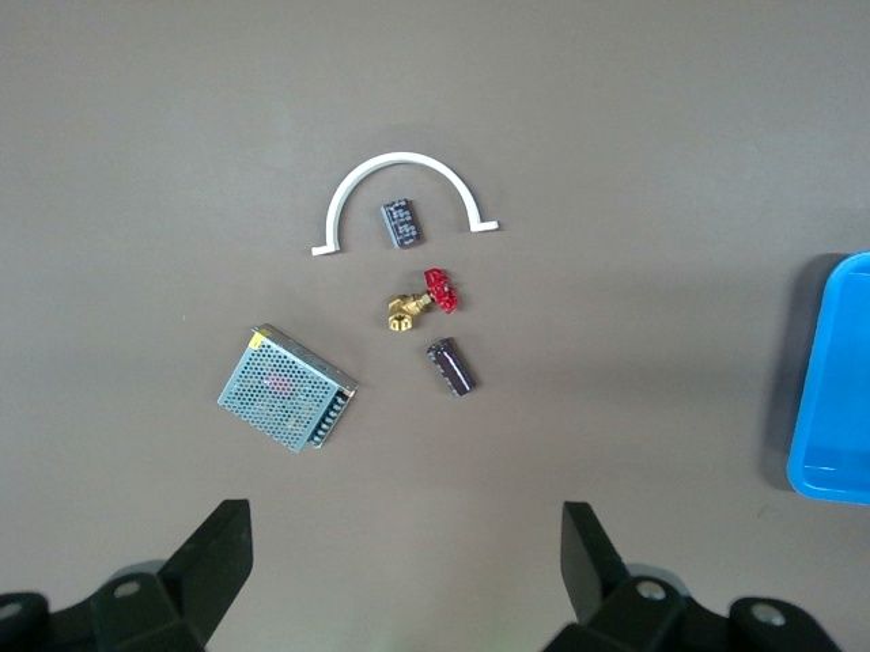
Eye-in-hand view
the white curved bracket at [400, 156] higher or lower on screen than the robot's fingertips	Higher
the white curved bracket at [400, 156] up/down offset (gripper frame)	Up by 21 cm
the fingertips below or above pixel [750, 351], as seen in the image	Below
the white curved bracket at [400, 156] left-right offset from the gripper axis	Left by 3 cm
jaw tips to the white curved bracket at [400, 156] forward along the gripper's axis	40 cm
